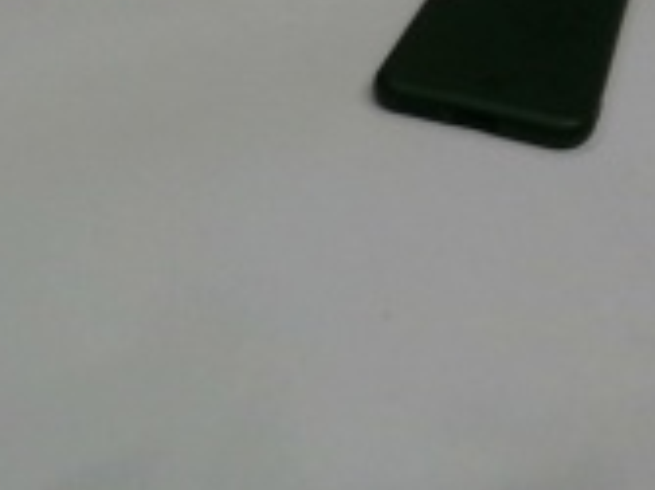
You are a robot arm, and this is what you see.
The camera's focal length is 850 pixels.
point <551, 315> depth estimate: 237 millimeters
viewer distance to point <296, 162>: 284 millimeters
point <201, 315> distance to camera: 232 millimeters
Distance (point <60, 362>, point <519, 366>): 118 millimeters
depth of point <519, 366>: 223 millimeters
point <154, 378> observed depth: 214 millimeters
